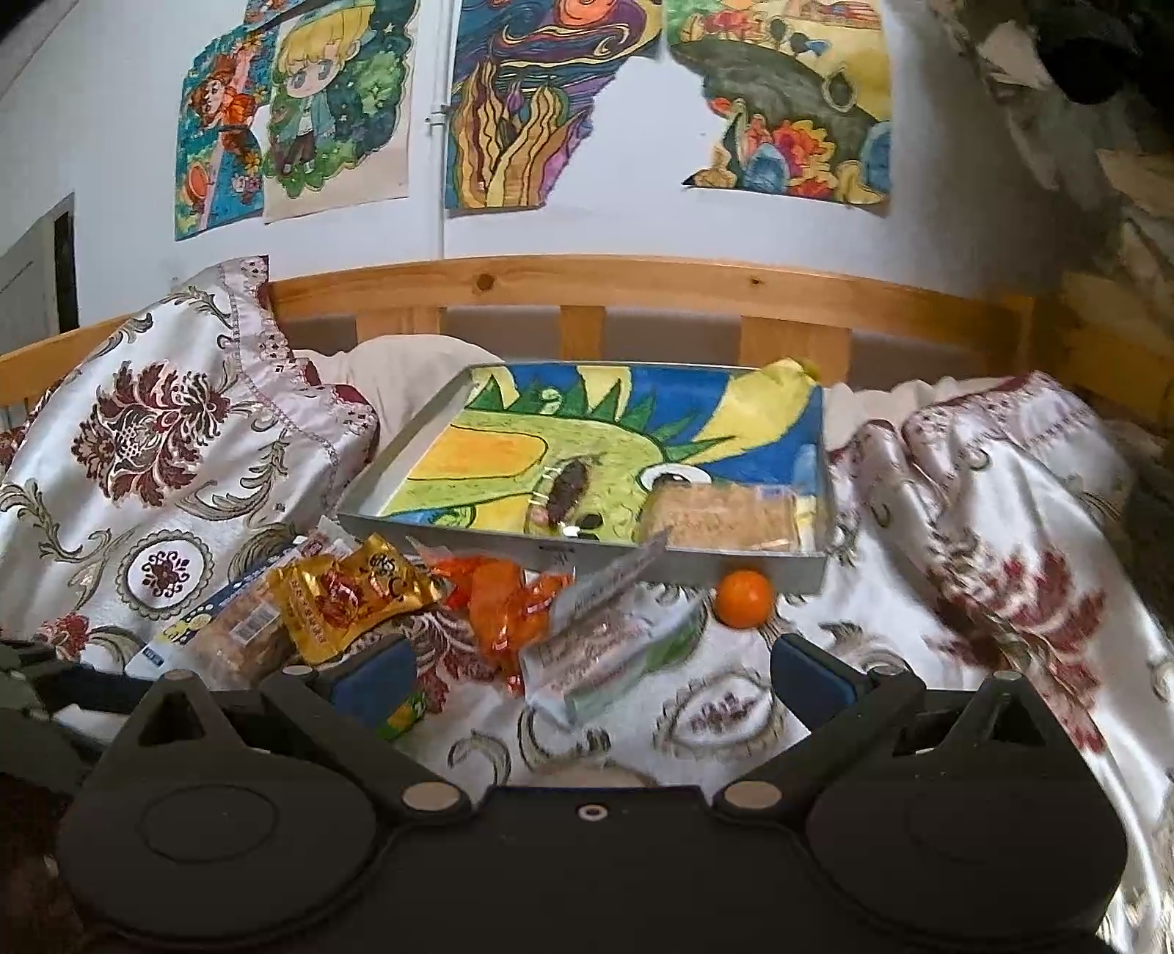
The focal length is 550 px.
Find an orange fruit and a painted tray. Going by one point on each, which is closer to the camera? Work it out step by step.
Orange fruit: at (743, 604), depth ≈ 29.4 cm
Painted tray: at (454, 481), depth ≈ 45.9 cm
Comparison: 29.4 < 45.9
Closer: orange fruit
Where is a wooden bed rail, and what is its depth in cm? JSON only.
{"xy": [805, 316], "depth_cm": 50.3}
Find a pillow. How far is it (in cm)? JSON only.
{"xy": [177, 459], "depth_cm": 40.1}
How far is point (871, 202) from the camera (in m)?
0.49
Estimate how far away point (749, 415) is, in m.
0.48
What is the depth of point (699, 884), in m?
0.04
